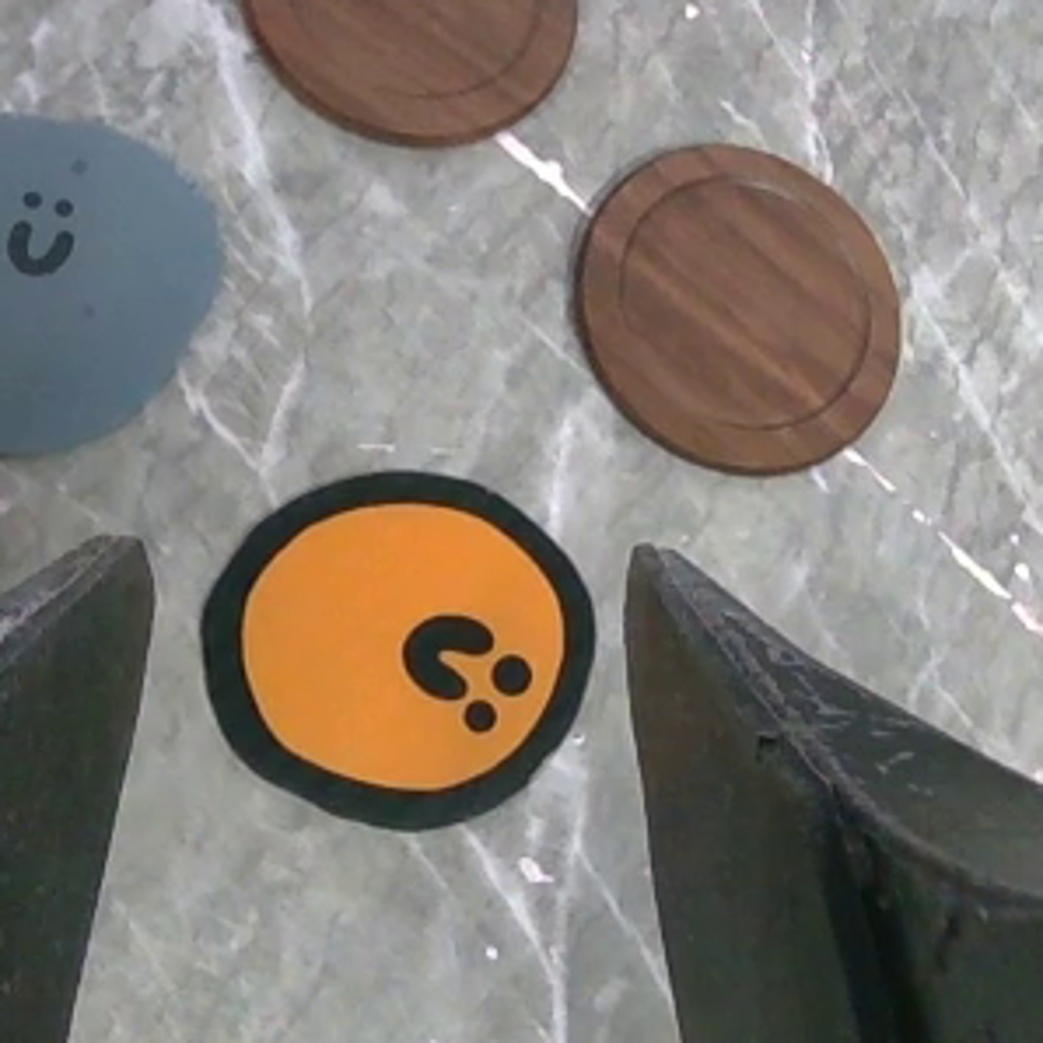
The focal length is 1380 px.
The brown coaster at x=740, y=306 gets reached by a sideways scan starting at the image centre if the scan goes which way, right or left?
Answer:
right
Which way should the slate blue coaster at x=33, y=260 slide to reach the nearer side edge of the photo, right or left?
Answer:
left
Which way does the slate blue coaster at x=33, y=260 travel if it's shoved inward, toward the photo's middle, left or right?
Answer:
right
